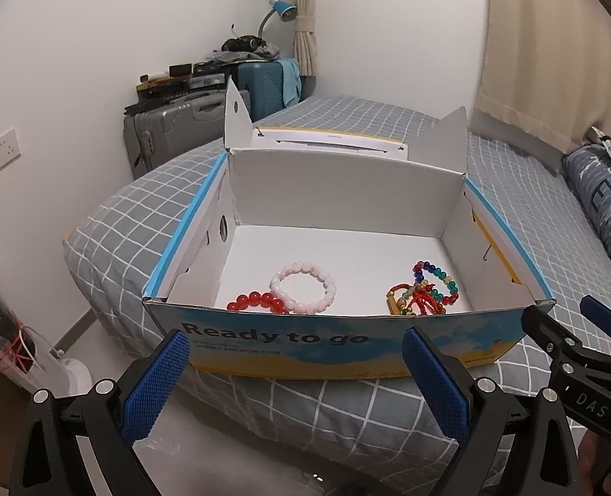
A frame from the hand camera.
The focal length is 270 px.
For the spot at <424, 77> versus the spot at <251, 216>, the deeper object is the spot at <424, 77>.
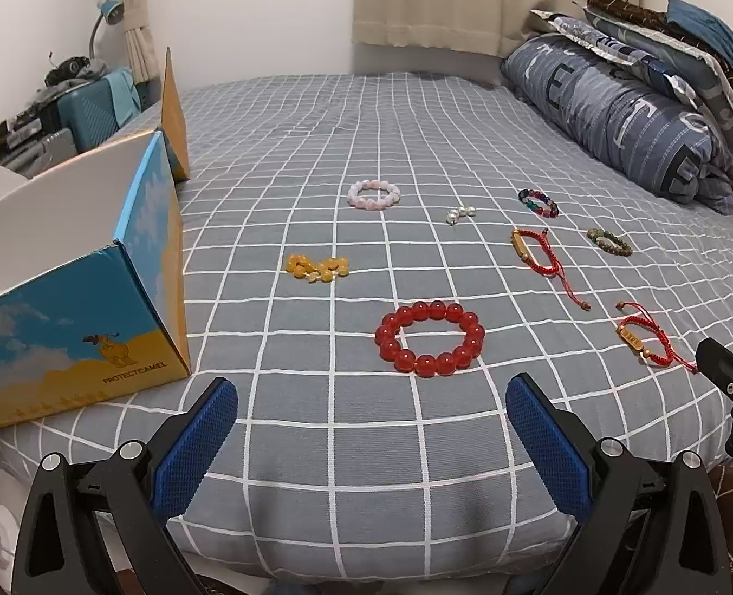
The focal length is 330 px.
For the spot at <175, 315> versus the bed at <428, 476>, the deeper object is the spot at <175, 315>.
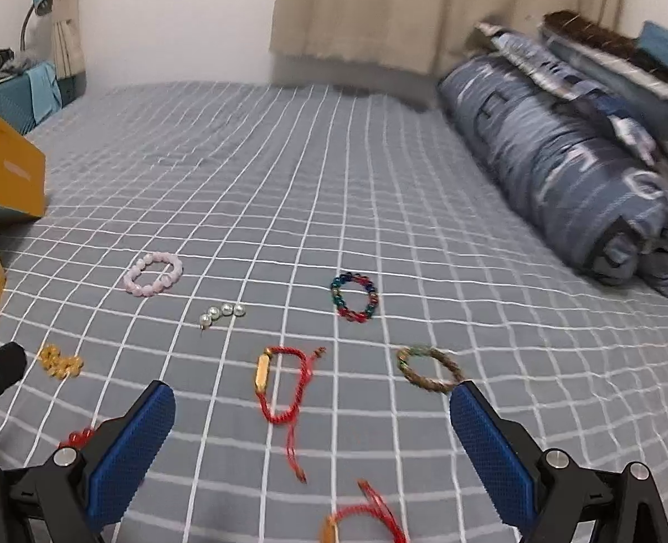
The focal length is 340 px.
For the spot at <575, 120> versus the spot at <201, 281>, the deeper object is the spot at <575, 120>.
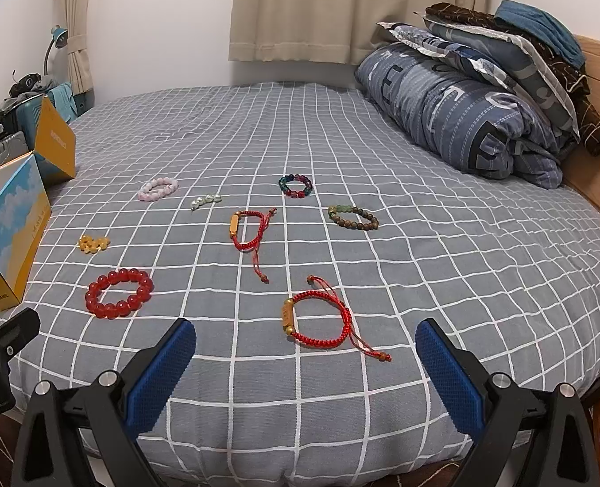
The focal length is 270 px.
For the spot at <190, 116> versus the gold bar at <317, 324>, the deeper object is the spot at <190, 116>.
